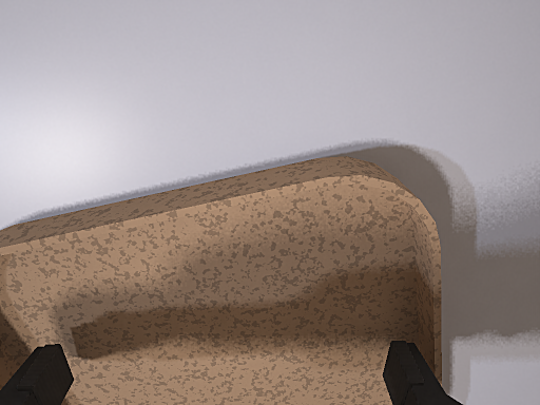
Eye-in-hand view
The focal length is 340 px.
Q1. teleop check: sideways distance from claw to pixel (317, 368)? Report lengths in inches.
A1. About 1.2 inches right, I think.

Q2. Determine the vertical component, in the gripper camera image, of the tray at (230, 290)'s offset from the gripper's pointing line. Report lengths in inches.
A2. Looks like 0.9 inches up.

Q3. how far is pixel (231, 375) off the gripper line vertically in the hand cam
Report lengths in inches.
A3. You need 0.7 inches down.

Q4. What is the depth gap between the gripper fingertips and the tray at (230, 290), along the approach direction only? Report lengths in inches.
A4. 0.3 inches forward.

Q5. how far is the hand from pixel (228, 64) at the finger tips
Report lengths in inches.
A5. Around 3.5 inches to pixel (228, 64).

